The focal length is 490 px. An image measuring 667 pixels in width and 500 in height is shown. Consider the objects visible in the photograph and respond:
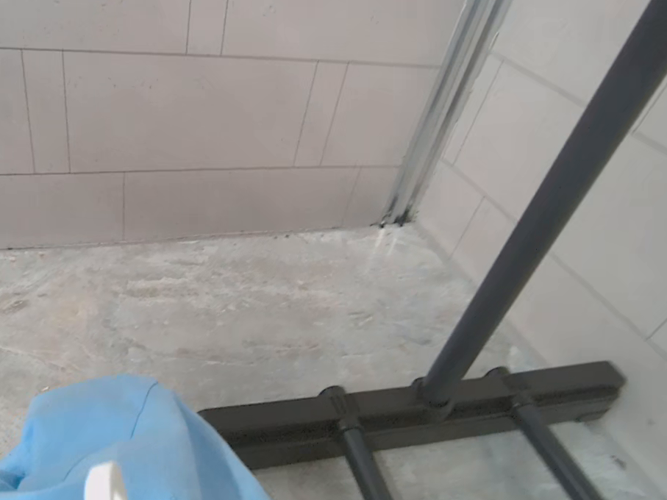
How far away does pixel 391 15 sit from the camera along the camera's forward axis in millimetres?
567

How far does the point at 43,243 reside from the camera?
0.533 m

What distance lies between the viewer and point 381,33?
57.3 centimetres

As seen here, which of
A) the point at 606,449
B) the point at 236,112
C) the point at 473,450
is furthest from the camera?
the point at 236,112

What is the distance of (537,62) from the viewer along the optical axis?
0.554 meters

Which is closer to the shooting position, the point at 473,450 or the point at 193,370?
the point at 193,370

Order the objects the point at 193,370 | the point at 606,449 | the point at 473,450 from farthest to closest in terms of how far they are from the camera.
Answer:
the point at 606,449
the point at 473,450
the point at 193,370

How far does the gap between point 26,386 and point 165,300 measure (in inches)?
5.93

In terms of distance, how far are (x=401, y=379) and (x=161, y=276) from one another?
25.1 cm

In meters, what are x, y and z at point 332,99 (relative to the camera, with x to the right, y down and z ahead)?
(-0.007, -0.159, 0.593)

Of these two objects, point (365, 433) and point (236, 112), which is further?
point (236, 112)

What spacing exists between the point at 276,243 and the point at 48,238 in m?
0.273

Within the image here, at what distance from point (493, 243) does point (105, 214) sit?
0.440 metres

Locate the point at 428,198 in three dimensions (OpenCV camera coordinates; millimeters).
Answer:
(111, -59, 685)

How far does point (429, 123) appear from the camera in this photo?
2.130ft

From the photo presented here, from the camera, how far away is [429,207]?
686 millimetres

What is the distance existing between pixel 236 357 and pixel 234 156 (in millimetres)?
241

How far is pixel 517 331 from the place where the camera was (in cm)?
57.2

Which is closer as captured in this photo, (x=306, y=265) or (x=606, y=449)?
(x=606, y=449)

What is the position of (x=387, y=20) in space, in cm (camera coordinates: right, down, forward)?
(4.9, -22.6, 56.8)

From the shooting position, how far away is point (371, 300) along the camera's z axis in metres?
0.555

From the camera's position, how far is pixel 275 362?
448 mm

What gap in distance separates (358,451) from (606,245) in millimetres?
283
